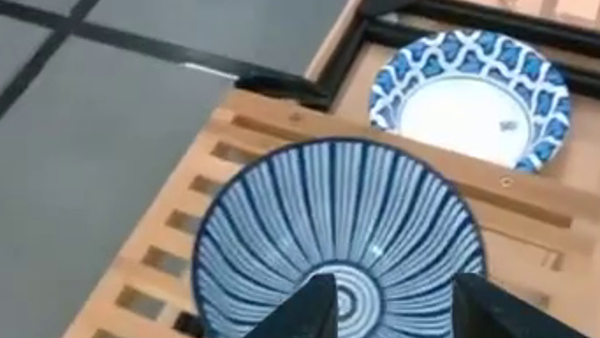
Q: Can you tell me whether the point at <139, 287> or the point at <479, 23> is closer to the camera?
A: point at <139, 287>
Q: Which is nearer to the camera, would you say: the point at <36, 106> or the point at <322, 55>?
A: point at <322, 55>
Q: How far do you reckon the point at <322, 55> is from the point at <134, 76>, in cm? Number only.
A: 139.7
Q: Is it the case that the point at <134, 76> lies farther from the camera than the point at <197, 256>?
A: yes
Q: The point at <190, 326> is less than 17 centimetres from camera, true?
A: no
